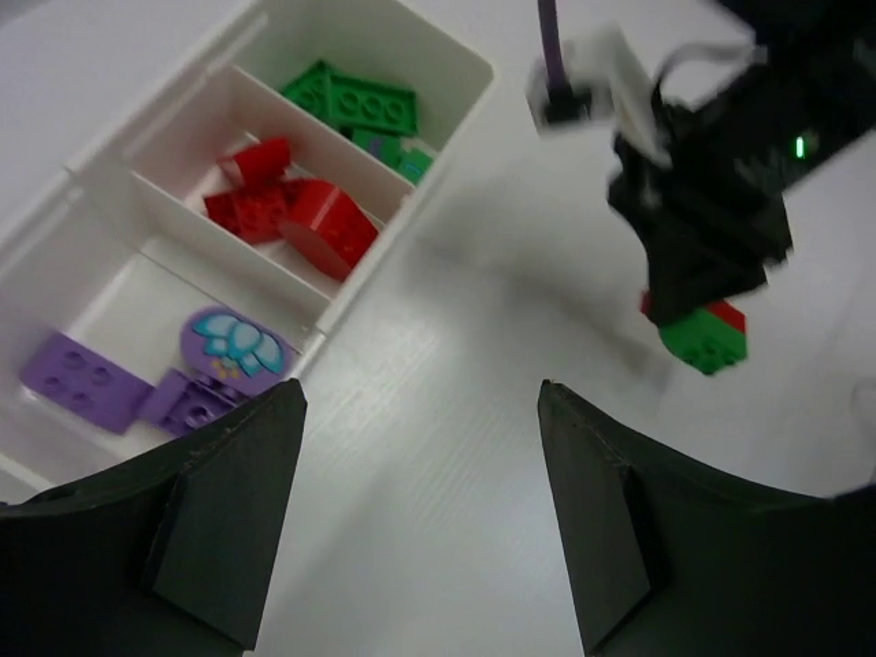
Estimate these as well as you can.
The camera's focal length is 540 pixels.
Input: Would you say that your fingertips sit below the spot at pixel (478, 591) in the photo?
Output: no
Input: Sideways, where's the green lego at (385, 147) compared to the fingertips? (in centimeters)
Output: left 2.9 centimetres
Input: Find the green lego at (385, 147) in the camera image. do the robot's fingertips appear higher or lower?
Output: lower
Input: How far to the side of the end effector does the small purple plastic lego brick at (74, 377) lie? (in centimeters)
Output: left 19.0 centimetres
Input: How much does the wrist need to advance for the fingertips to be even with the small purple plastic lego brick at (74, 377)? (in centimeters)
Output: ~8.4 centimetres
